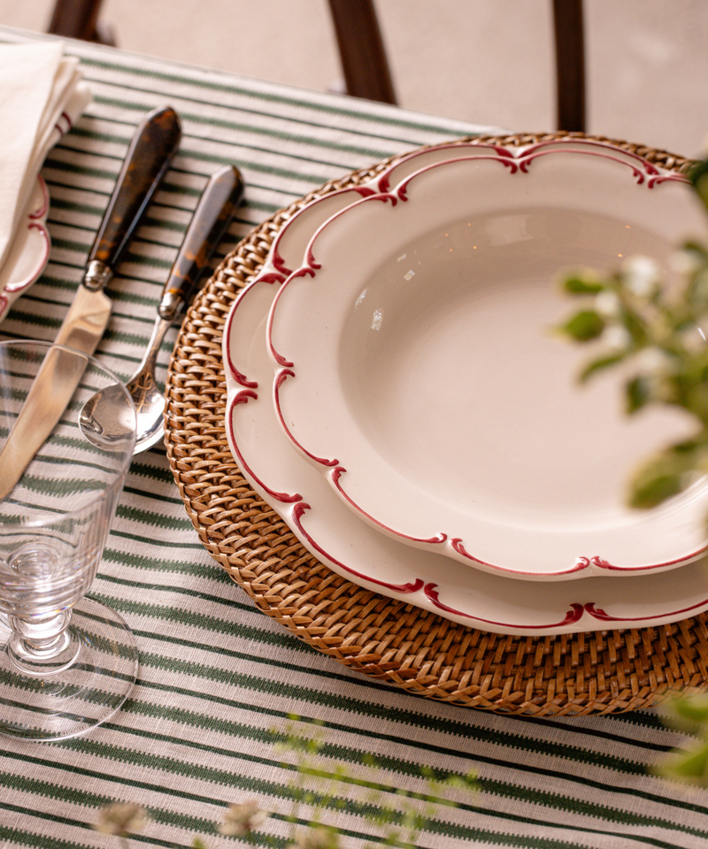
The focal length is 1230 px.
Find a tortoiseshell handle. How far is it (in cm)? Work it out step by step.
Pixel: (136, 184)
Endpoints: (101, 263), (170, 106)
Span in pixels = √((170 - 101)² + (263 - 106)²) = 171 px
Actual span ≈ 8.8 cm
Distance from the camera = focal length × actual span / span in pixels = 1230 × 8.8 / 171 = 63.3 cm
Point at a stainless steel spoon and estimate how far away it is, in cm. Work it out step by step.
Pixel: (169, 309)
Endpoints: (111, 441), (233, 165)
Span in pixels = √((233 - 111)² + (441 - 165)²) = 302 px
Actual span ≈ 14.7 cm
Distance from the camera = focal length × actual span / span in pixels = 1230 × 14.7 / 302 = 59.9 cm
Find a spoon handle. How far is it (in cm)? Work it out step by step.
Pixel: (202, 240)
Endpoints: (165, 317), (234, 165)
Span in pixels = √((234 - 165)² + (317 - 165)²) = 167 px
Actual span ≈ 8.3 cm
Distance from the camera = focal length × actual span / span in pixels = 1230 × 8.3 / 167 = 61.1 cm
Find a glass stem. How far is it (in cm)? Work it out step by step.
Pixel: (42, 644)
Endpoints: (7, 649), (77, 643)
Span in pixels = √((77 - 7)² + (649 - 643)²) = 70 px
Actual span ≈ 3.0 cm
Distance from the camera = focal length × actual span / span in pixels = 1230 × 3.0 / 70 = 52.7 cm
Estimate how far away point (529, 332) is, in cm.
55.6
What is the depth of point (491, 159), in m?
0.56
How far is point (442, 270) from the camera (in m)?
0.57
